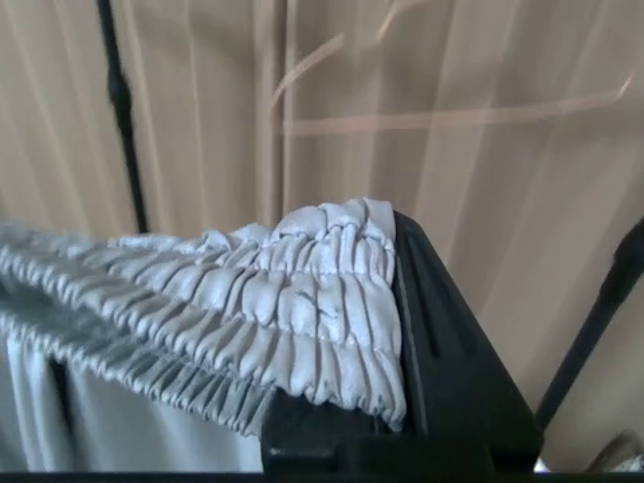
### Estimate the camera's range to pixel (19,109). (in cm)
103

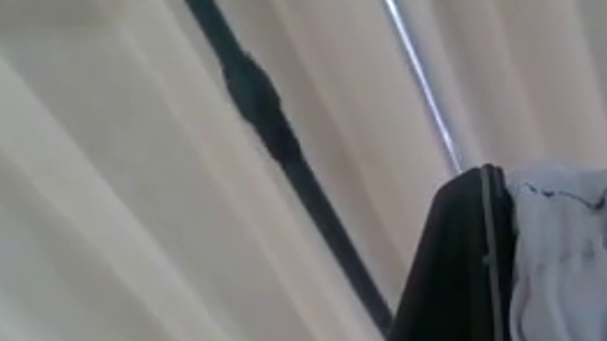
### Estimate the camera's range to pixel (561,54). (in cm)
90

